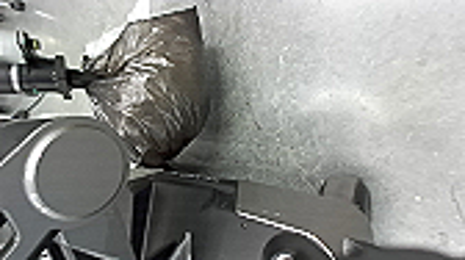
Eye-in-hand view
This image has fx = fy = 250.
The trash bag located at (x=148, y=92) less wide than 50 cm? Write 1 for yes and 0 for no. 1
